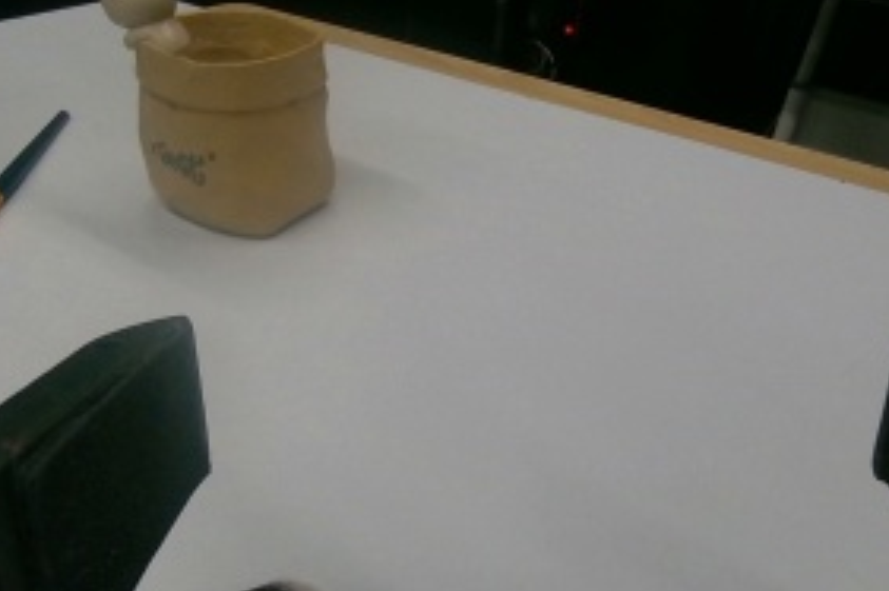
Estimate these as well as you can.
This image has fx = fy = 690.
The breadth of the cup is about 7.7 cm.
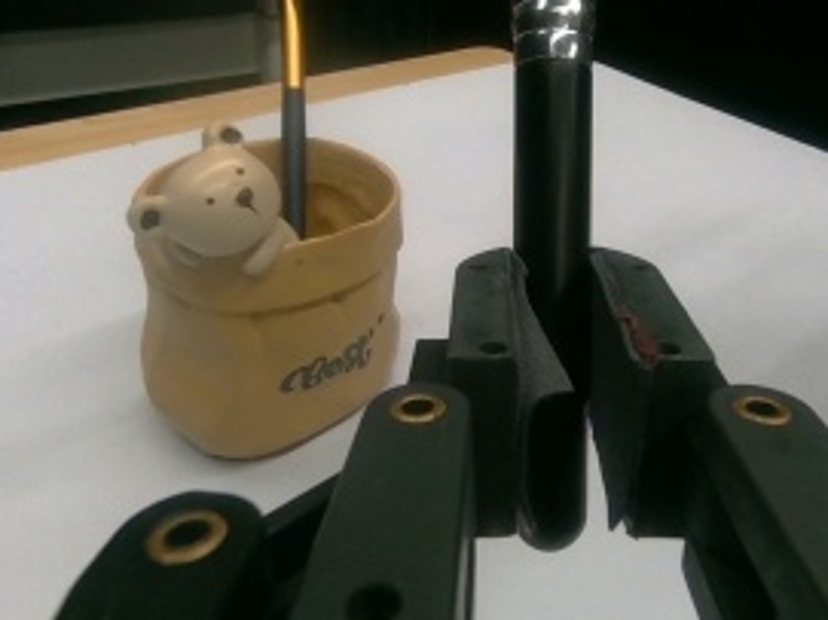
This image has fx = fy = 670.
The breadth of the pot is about 7.2 cm.
